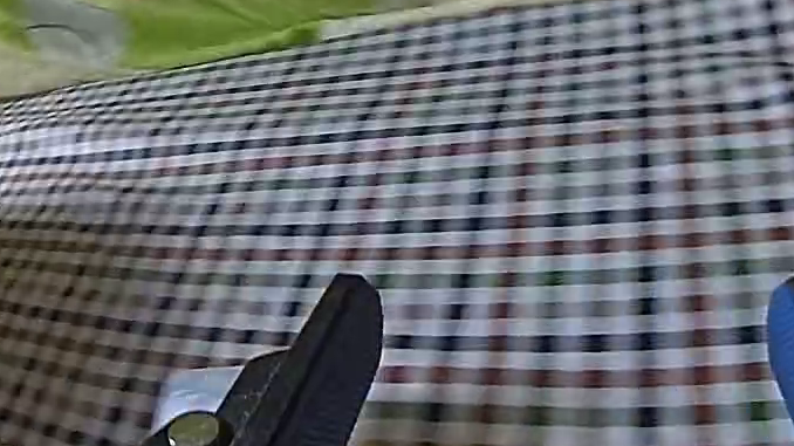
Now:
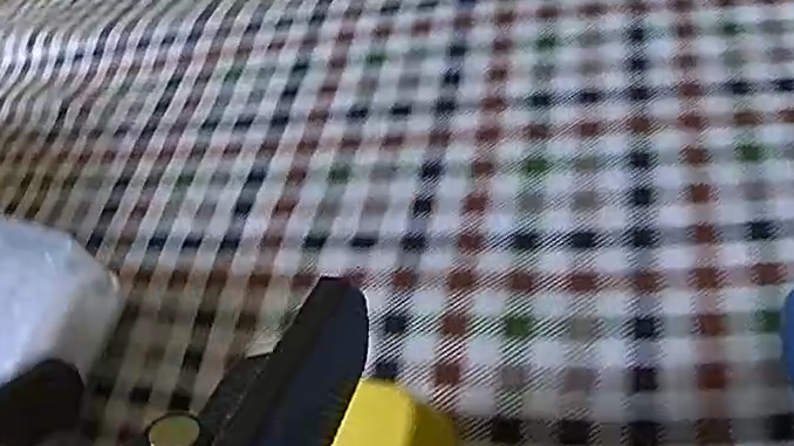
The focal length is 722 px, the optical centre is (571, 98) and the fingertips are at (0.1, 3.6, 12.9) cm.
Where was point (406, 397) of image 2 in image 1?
out of view
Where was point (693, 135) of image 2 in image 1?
[692, 251]
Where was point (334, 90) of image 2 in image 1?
[372, 204]
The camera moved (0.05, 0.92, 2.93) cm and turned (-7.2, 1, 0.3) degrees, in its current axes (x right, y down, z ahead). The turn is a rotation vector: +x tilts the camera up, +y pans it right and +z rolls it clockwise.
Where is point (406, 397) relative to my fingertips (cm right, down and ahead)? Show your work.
Same point in image 1: out of view, so can't triangulate
Depth by eye ≈ 11.6 cm
Right of the camera ≈ -2.9 cm
Down from the camera ≈ 5.2 cm
Offset = (right, down, depth) - fingertips = (-2.9, 5.2, 11.6) - (0.1, 3.6, 12.9) = (-3.0, 1.6, -1.3) cm
Between the fingers? maybe
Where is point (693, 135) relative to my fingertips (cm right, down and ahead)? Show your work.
Same point in image 1: (692, 251)
Lens distortion: too large to triangulate
Depth by eye ≈ 18.8 cm
Right of the camera = (x - centre x) · depth / focal length = (693 - 571) · 18.8 / 722 = 3.2 cm
Down from the camera = (y - centre y) · depth / focal length = (135 - 98) · 18.8 / 722 = 1.0 cm
Offset = (right, down, depth) - fingertips = (3.2, 1.0, 18.8) - (0.1, 3.6, 12.9) = (3.1, -2.6, 5.9) cm
Between the fingers? no
